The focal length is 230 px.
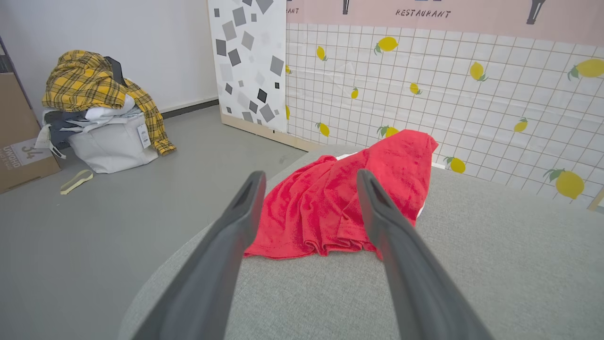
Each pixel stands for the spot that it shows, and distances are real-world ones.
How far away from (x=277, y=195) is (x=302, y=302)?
0.543 ft

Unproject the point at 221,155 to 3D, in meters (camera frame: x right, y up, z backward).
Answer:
(-0.440, 0.030, -1.264)

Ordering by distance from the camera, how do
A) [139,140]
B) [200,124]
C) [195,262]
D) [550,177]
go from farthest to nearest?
1. [200,124]
2. [139,140]
3. [550,177]
4. [195,262]

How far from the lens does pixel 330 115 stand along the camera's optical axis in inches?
43.36

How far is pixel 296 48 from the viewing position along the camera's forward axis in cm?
105.6

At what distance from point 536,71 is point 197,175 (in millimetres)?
1328

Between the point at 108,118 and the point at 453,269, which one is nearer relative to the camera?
the point at 453,269

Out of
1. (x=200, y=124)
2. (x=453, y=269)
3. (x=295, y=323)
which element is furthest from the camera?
(x=200, y=124)

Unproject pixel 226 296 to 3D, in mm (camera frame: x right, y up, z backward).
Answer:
(-22, -40, -66)

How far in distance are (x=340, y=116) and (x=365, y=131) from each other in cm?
13.5

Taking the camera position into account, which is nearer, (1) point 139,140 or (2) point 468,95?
(2) point 468,95

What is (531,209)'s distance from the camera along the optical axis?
1.136ft

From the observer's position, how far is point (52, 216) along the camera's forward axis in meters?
0.867

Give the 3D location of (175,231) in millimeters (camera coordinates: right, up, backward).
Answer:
(-443, -250, -800)

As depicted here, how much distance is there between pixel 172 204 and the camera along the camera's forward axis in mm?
921

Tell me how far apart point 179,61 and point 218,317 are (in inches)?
76.60

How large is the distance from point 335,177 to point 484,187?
0.299 m

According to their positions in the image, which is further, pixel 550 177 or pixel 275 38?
pixel 275 38

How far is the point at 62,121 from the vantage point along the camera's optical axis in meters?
0.942

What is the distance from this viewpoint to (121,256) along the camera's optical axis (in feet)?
2.337

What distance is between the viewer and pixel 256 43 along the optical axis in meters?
1.162

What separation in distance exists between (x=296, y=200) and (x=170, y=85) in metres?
1.721

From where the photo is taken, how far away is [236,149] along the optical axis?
4.342 ft
